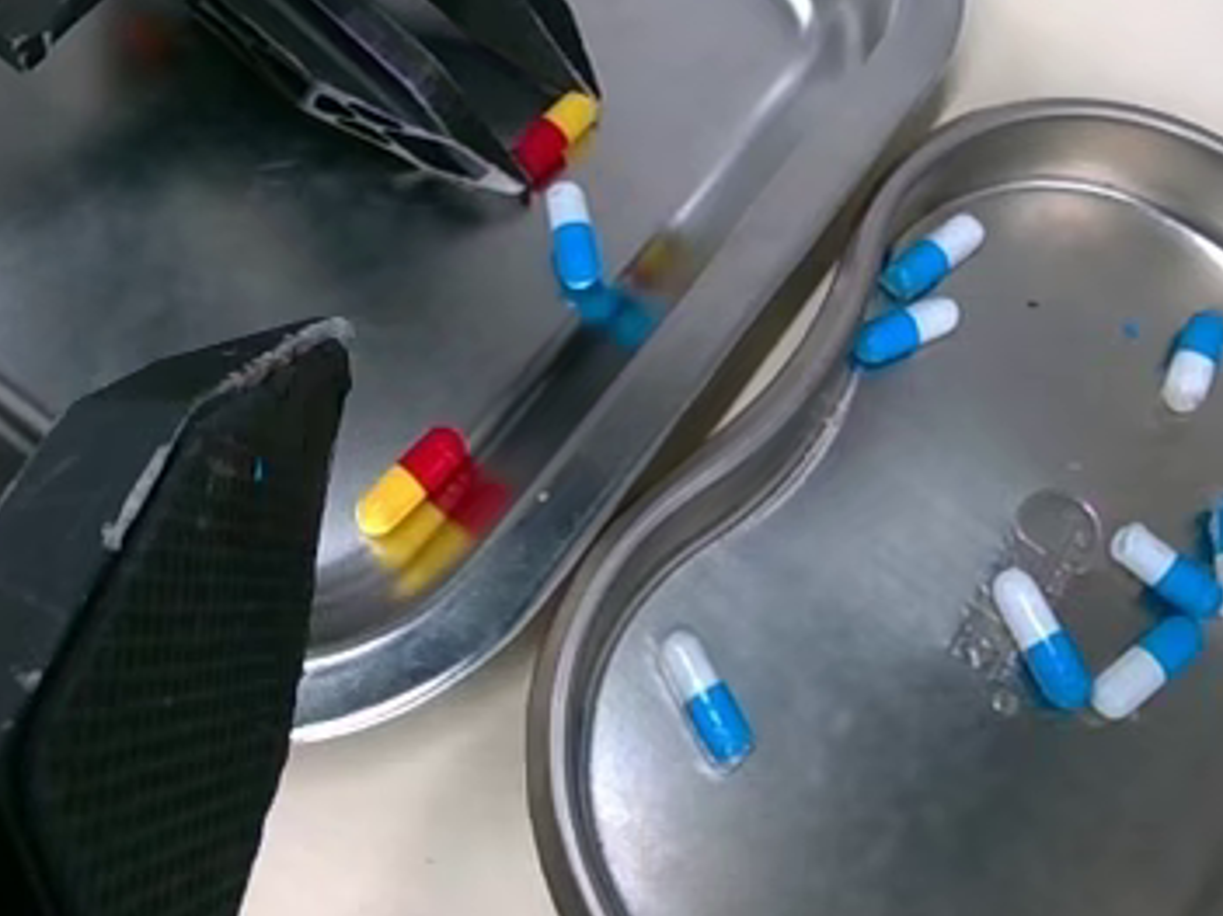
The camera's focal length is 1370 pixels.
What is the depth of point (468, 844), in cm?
19.2
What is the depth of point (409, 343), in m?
0.235
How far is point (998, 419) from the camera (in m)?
0.237
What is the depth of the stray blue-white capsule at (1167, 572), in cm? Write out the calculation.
Actual size ≈ 2.0 cm
Edge pixels: (1114, 536), (1217, 607)
Size in the image = √((1217 − 1114)² + (607 − 536)²) = 125 px
Depth = focal length × actual size / size in the image = 1370 × 2.0 / 125 = 21.9 cm
